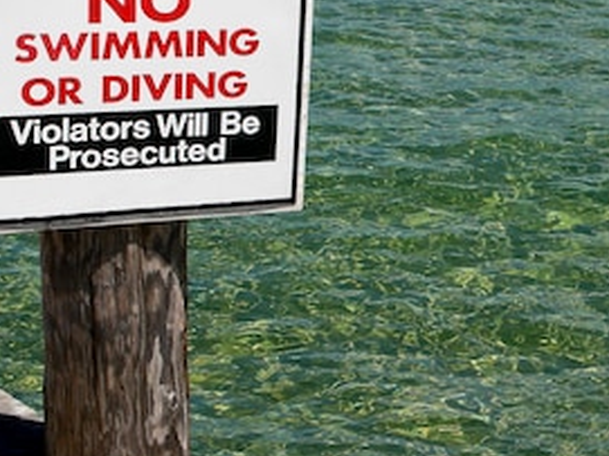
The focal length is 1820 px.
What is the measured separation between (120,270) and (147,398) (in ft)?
1.11

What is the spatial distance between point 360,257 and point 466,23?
459cm

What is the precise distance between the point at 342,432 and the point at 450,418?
430mm

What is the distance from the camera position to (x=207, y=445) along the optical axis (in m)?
6.57

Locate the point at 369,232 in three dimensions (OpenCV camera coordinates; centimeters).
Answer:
(31, 2, 876)

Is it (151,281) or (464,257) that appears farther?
(464,257)

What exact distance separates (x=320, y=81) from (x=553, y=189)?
2206 mm

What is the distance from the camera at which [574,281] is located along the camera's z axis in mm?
8181

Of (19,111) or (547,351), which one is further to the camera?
(547,351)

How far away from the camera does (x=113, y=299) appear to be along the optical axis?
430 cm

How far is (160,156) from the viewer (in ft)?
13.6

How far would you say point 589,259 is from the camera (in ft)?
27.8

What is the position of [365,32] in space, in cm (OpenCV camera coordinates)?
(41, -132, 1224)

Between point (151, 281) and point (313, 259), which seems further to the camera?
point (313, 259)

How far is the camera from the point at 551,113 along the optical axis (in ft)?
35.1

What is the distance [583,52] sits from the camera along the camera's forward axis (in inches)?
477

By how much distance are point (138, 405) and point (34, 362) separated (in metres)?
2.93

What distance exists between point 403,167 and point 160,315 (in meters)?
5.37

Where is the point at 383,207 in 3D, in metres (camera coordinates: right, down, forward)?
(0.39, -0.10, 9.09)

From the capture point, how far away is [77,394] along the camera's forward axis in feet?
14.4

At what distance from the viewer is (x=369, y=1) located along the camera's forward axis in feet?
42.9
